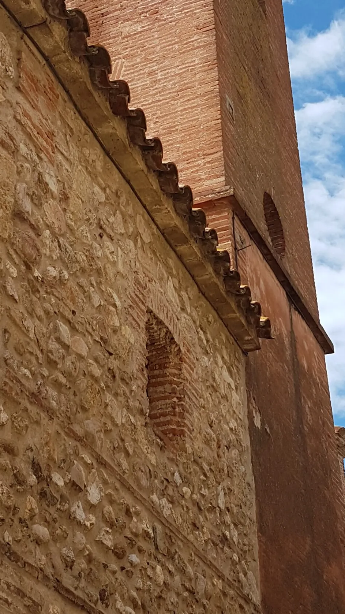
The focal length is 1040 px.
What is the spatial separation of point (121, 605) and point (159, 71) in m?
5.73

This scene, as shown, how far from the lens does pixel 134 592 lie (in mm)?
4477

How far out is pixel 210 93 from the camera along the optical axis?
863 cm

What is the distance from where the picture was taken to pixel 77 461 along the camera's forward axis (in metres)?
4.13

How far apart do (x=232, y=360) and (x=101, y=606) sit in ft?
10.2

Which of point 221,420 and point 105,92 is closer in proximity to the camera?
point 105,92

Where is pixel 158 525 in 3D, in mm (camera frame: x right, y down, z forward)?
(-65, 1027, 4945)

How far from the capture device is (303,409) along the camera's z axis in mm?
8696

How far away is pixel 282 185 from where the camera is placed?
398 inches

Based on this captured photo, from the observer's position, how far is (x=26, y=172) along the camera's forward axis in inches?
165

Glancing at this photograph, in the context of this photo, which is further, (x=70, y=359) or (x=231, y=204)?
(x=231, y=204)

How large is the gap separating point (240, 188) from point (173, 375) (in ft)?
10.1

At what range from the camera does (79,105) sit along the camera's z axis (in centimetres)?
491

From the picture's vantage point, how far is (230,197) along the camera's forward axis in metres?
8.01

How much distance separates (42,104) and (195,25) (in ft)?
16.1

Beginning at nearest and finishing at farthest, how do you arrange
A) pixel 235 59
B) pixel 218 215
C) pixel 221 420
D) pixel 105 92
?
pixel 105 92 → pixel 221 420 → pixel 218 215 → pixel 235 59

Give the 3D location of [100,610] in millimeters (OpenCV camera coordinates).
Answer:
(-280, 1170, 4084)

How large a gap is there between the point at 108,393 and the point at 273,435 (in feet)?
10.5

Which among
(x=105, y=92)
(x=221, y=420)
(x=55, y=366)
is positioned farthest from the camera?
(x=221, y=420)

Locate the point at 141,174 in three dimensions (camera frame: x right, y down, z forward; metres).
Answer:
(-0.16, -0.70, 5.44)

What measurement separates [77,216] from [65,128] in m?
0.43

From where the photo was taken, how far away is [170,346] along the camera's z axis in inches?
228

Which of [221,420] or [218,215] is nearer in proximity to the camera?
[221,420]
